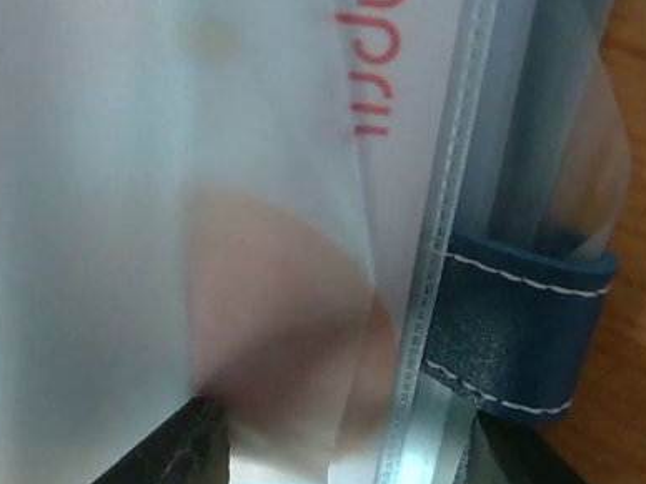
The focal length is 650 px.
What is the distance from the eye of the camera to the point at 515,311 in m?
0.080

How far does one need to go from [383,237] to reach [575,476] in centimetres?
3.7

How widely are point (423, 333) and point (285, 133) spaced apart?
3.4 centimetres

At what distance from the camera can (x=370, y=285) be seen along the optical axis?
9.2 cm

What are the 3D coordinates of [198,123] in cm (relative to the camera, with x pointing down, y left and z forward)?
(-1.7, 1.8, 9.5)

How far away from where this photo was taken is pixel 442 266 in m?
0.086

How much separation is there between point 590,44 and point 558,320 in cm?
3.3

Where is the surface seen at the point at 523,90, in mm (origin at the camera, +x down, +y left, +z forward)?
(-19, -25, 78)

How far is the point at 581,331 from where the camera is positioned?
3.10 inches

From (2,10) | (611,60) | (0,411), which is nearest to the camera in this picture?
(611,60)

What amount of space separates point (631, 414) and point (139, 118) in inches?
3.16

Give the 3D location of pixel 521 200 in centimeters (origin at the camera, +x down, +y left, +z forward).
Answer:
(-0.5, -2.6, 8.3)

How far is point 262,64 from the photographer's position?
0.088 metres

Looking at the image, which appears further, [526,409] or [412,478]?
[412,478]

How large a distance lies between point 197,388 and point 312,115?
0.167 feet

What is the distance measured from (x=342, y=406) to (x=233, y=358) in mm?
19

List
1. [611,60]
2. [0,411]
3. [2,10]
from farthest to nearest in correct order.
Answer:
[0,411] → [2,10] → [611,60]

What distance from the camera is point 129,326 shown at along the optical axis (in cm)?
11.1

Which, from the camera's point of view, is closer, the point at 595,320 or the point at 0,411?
the point at 595,320

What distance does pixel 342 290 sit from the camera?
9.4 centimetres

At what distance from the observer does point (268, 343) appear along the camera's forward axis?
102 millimetres

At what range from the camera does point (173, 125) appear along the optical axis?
0.096 metres

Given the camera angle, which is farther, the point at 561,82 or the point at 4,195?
the point at 4,195
